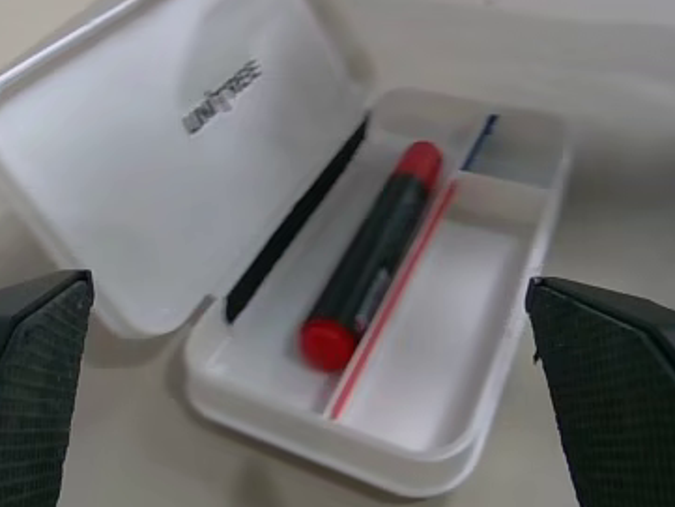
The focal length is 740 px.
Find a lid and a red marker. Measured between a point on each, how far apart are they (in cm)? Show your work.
Lid: at (154, 141), depth ~ 23.8 cm
Red marker: at (335, 324), depth ~ 21.9 cm
Gap across the image ~ 8.0 cm
Depth gap = 23.8 - 21.9 = 1.9 cm
Distance = sqrt(gap across the image**2 + depth gap**2) = sqrt(8.0**2 + 1.9**2) = 8.2 cm
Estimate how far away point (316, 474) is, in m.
0.20
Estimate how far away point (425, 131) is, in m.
0.33
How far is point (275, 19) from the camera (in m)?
0.30
